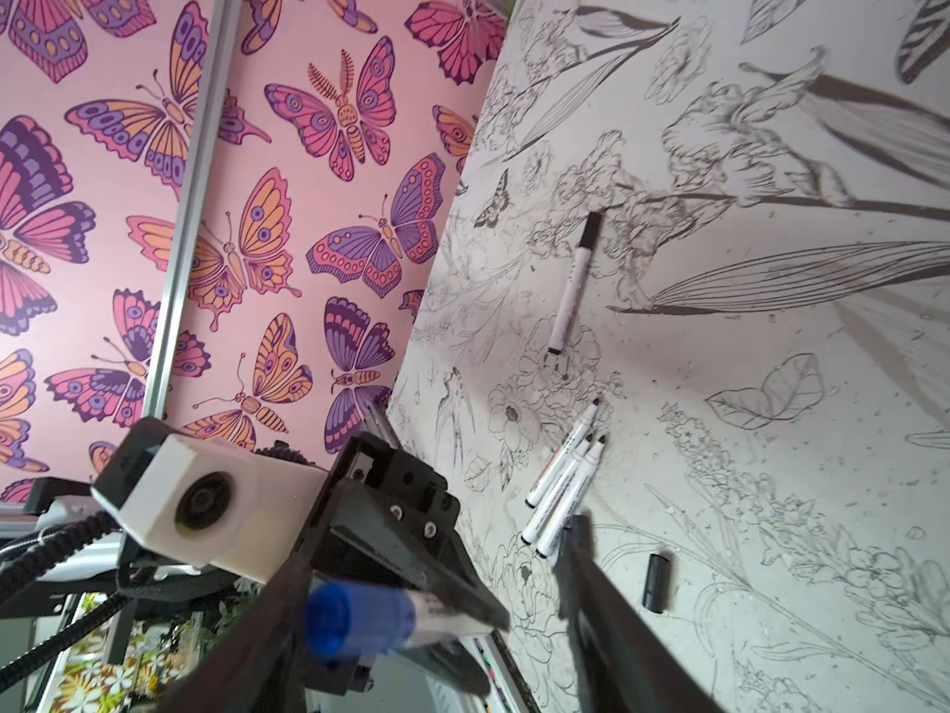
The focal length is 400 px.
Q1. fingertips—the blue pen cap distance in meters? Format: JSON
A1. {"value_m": 0.020}

